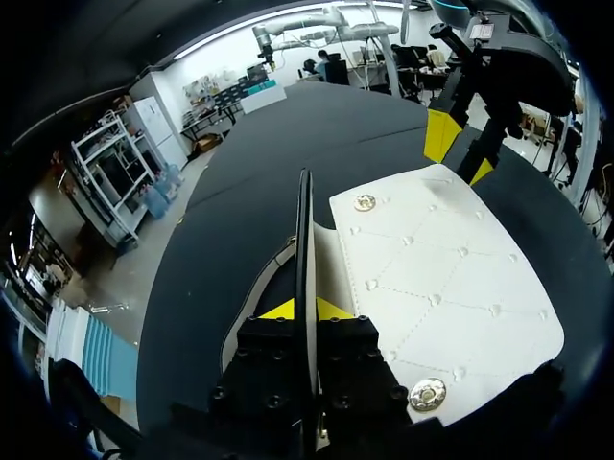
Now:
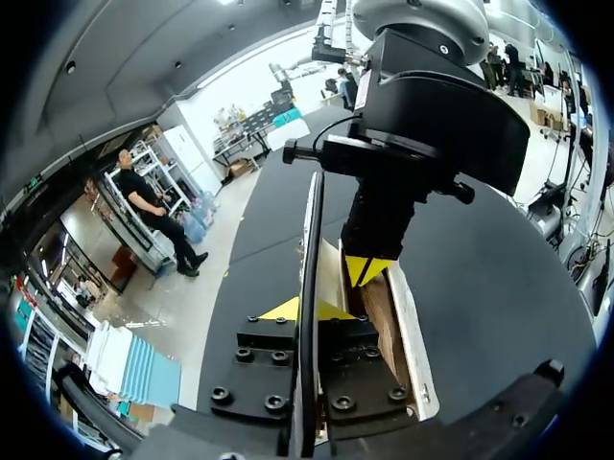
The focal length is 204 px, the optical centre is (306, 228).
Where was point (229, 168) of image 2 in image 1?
[197, 142]
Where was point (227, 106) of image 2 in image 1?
[201, 79]
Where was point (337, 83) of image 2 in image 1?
[315, 65]
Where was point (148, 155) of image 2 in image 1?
[116, 125]
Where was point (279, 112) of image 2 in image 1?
[254, 84]
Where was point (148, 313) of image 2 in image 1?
[110, 296]
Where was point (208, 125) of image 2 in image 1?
[180, 98]
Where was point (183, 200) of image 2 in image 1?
[147, 173]
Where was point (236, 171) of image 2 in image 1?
[203, 145]
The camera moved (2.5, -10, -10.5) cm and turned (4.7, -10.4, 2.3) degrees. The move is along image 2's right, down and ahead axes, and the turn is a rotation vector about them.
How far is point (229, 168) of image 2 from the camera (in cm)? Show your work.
Match in image 1: (197, 142)
Lens distortion: too large to triangulate
Depth ≈ 518.9 cm
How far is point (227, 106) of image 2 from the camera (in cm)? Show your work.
Match in image 1: (201, 79)
Lens distortion: too large to triangulate
Depth ≈ 475.7 cm
